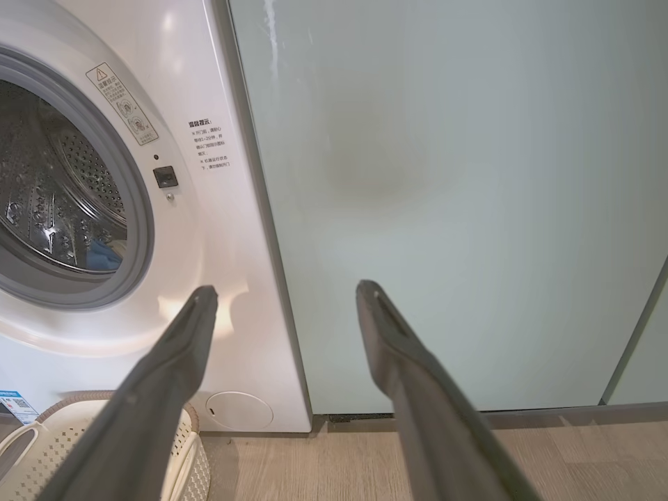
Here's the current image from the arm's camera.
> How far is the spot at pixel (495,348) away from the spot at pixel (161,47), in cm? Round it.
49
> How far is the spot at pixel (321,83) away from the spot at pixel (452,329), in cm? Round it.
32
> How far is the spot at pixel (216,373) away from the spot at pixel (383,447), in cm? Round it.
30
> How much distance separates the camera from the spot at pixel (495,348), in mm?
459
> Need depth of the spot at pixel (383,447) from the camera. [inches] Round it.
22
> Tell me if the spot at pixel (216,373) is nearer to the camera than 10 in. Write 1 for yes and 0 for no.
0
